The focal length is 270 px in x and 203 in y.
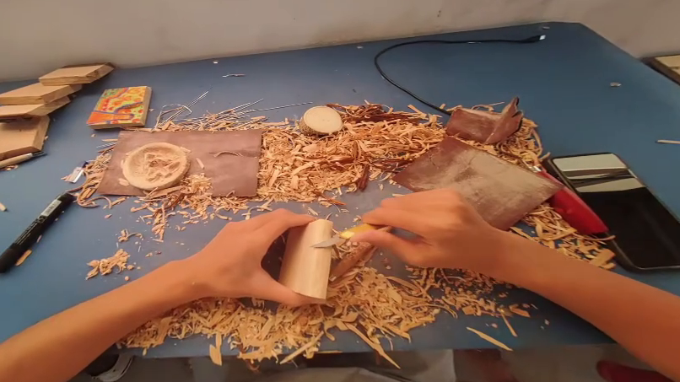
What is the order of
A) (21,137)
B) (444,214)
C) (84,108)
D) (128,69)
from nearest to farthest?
(444,214) < (21,137) < (84,108) < (128,69)

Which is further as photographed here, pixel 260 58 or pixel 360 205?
pixel 260 58

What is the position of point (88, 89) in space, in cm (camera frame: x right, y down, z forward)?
(-46.0, -25.2, 37.8)

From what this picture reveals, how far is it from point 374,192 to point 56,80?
571mm

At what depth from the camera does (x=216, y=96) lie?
402 mm

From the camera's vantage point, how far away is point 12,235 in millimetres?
252

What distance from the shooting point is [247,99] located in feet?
1.33

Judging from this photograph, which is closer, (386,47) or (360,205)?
(360,205)

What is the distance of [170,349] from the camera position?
239 mm

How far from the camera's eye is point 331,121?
383 millimetres

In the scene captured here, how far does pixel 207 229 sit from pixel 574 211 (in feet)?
1.30

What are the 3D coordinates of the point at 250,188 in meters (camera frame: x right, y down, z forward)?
(-0.113, -0.003, 0.326)

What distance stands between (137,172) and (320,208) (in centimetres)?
25.6

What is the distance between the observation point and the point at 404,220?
24.6 centimetres

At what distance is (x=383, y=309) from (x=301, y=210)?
15.3 cm

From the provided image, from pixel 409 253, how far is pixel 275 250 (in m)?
0.14

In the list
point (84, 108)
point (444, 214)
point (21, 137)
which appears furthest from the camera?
point (84, 108)

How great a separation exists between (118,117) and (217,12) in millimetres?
305

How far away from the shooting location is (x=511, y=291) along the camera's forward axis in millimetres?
330

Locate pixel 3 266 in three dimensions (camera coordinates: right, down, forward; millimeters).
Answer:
(-391, 124, 229)

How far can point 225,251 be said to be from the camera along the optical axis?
0.24 m

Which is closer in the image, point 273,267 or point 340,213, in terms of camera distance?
point 273,267

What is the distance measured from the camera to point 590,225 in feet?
1.17
